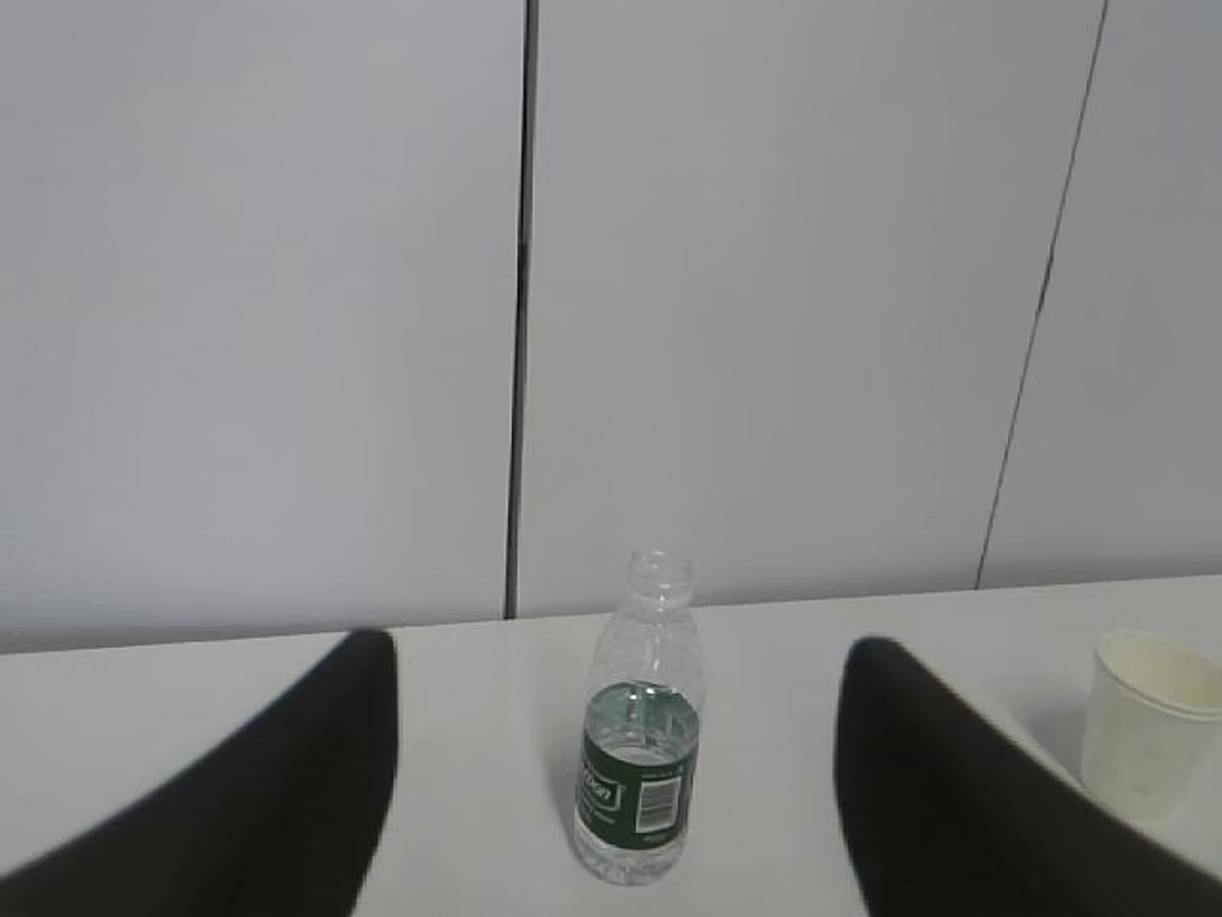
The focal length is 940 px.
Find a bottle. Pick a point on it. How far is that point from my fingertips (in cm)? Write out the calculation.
Where the fingertips would meet: at (628, 673), depth ≈ 12.0 cm
Bottle: at (646, 673), depth ≈ 43.7 cm
Forward = object depth − fingertip depth = 43.7 − 12.0 = 31.7 cm
Right of the fingertips ≈ 1.4 cm
Down from the fingertips ≈ 8.3 cm
Straight-line distance = √(forward² + right² + down²) = √(31.7² + 1.4² + 8.3²) = 32.8 cm
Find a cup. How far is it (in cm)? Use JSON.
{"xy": [1156, 696], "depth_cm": 51.1}
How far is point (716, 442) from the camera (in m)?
0.68
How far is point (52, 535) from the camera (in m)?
0.60
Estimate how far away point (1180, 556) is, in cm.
85.6
